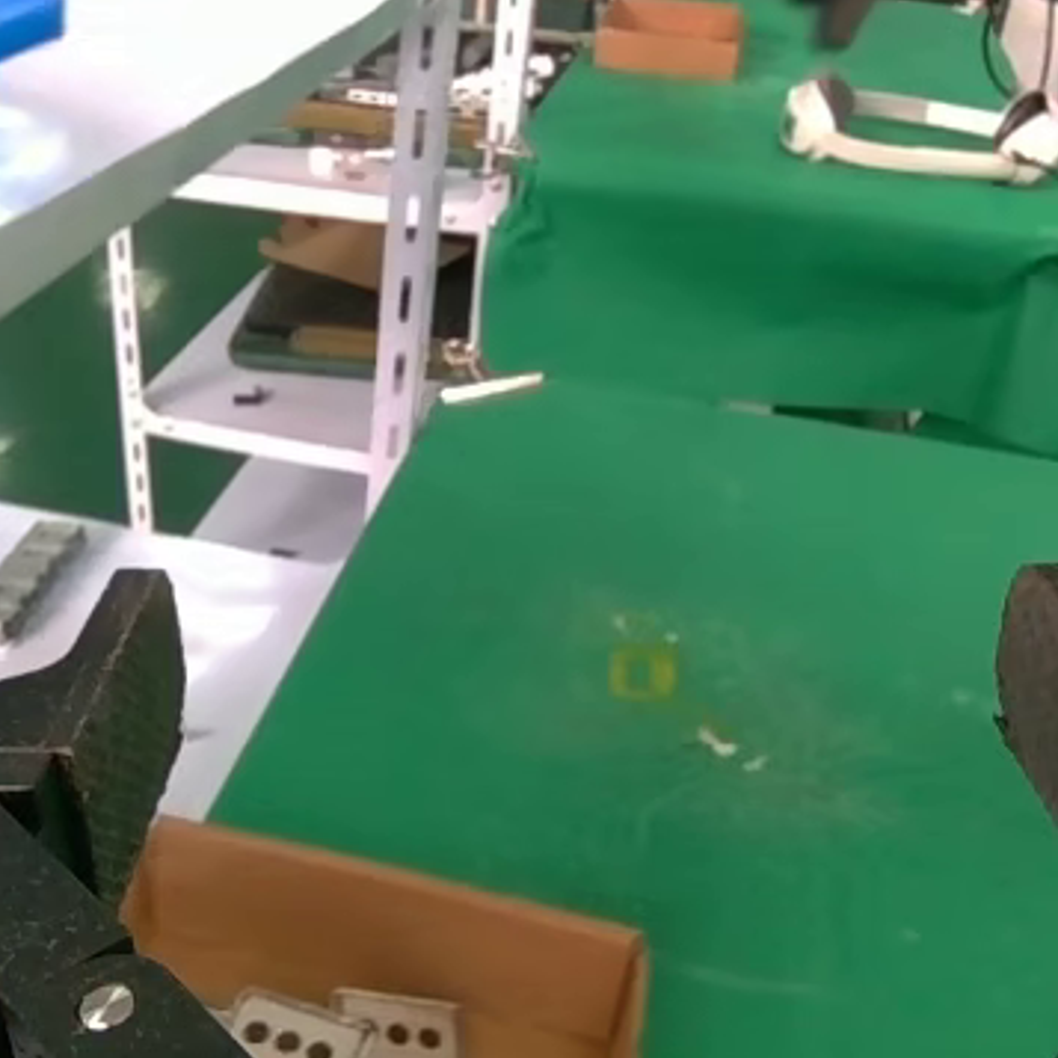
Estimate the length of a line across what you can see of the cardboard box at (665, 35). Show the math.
Real size: about 18.1 cm
Endpoints: (601, 28), (739, 44)
Size in the image = sqrt((739 - 601)^2 + (44 - 28)^2) = 139 px
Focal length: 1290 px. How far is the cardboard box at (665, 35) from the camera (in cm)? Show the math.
Distance from the camera = focal length * real size / size in the image = 1290 * 18.1 / 139 = 168.0 cm
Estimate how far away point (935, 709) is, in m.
0.621
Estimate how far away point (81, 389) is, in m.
2.379
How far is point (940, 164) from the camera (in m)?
1.345
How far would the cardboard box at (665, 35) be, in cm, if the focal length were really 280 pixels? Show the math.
Distance from the camera = focal length * real size / size in the image = 280 * 18.1 / 139 = 36.5 cm
